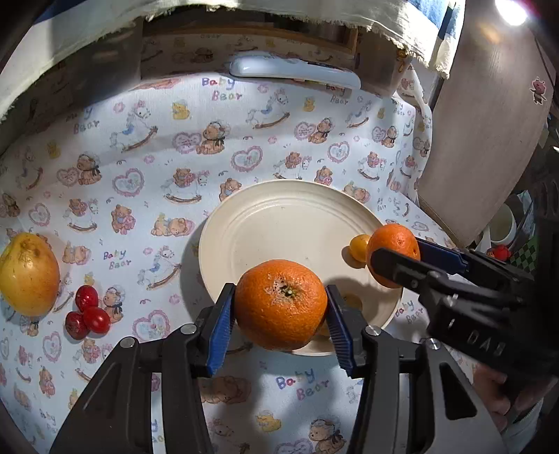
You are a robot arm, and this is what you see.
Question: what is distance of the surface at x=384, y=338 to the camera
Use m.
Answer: 0.065 m

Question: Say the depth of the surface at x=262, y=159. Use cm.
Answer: 23.4 cm

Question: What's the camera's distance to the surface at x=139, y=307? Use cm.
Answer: 15.2 cm

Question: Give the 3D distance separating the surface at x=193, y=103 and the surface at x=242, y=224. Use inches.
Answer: 5.0 in

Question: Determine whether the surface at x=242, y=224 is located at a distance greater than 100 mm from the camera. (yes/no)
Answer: yes

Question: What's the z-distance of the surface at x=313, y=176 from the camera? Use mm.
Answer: 285 mm

